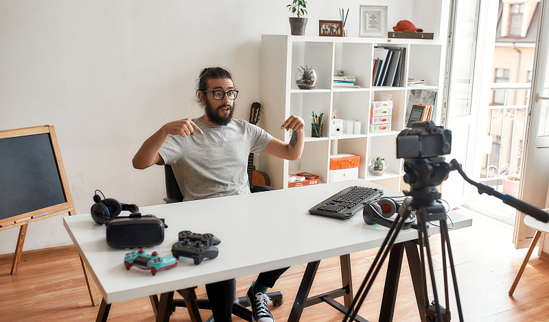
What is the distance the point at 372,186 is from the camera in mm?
2385

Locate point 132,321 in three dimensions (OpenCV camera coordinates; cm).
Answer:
(-72, 82, 246)

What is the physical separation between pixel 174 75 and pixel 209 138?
3.74ft

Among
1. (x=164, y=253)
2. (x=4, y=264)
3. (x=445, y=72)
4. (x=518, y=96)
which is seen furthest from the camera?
(x=518, y=96)

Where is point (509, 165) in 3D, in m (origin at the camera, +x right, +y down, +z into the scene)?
(2.50, 0.05, 5.13)

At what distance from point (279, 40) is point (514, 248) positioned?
226 cm

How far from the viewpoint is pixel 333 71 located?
370 cm

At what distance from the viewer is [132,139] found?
3354 mm

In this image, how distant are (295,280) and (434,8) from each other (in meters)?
2.65

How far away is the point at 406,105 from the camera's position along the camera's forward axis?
4.07 m

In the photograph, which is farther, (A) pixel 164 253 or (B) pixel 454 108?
(B) pixel 454 108

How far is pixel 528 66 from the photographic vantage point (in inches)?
229

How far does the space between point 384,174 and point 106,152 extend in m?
2.23

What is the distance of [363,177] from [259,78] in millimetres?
1168

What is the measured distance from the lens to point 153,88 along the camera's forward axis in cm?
336

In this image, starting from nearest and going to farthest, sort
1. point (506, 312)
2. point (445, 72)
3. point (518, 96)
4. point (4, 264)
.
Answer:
point (506, 312), point (4, 264), point (445, 72), point (518, 96)

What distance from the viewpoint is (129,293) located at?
4.18 feet

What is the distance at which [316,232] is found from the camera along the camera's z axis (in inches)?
67.7

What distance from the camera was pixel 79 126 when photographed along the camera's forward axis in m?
3.20

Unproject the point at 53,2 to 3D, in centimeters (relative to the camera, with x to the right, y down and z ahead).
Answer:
(-137, -98, 299)

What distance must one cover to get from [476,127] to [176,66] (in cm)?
278

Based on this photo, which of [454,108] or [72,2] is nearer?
[72,2]
